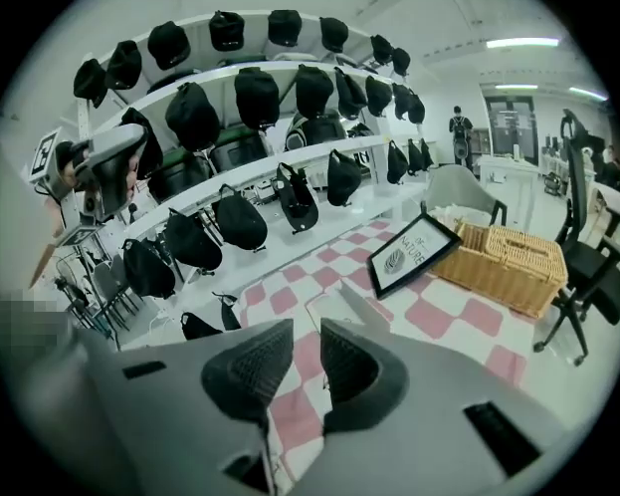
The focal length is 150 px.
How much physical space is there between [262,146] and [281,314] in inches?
28.45

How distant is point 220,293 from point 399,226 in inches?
29.59

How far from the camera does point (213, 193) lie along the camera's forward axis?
0.437 metres

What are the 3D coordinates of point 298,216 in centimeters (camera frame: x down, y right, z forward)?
(-12.6, -4.8, 59.0)

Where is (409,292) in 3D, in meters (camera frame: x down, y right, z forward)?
(0.096, 0.216, 0.285)

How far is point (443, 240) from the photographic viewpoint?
0.234 meters

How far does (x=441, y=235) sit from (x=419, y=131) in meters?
1.266

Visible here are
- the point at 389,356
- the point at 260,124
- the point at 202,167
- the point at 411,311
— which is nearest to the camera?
the point at 389,356

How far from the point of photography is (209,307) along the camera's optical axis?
51.6 cm

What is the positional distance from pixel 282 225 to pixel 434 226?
34.38 inches

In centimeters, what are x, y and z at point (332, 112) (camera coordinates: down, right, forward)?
(-76.1, 13.2, 66.4)

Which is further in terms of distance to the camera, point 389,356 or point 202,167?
point 202,167

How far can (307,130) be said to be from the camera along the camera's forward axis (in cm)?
64.5

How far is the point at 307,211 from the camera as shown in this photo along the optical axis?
0.605m

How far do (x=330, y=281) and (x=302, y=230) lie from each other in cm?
25.8

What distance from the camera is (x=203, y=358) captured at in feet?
0.163

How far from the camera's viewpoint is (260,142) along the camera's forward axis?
609mm

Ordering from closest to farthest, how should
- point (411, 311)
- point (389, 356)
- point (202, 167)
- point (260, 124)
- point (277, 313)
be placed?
point (389, 356)
point (411, 311)
point (277, 313)
point (260, 124)
point (202, 167)

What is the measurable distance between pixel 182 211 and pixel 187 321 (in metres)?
0.432

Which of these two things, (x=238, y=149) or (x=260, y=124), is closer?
(x=260, y=124)

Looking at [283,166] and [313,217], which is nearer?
[283,166]

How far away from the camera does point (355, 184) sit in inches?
23.05

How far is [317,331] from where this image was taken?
278 millimetres
